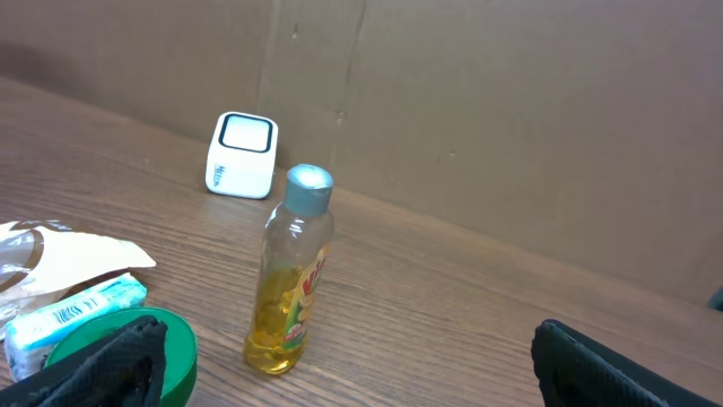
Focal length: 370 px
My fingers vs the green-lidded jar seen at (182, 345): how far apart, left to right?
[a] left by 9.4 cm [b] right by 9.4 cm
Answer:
a
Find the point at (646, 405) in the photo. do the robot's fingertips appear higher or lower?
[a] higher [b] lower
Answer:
a
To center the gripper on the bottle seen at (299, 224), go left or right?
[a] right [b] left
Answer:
b
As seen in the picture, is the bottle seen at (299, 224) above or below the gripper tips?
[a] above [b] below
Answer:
a
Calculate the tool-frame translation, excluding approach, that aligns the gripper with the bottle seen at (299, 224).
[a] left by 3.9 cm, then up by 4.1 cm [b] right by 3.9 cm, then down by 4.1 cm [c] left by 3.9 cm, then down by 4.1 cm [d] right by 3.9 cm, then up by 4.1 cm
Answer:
c
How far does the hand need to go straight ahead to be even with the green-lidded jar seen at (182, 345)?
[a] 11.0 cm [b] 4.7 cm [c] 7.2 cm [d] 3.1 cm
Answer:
c
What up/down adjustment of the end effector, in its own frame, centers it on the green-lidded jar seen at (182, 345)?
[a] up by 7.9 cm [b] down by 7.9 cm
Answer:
b
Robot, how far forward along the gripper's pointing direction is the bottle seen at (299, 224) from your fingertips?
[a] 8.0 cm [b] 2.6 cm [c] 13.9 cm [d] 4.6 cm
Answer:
c
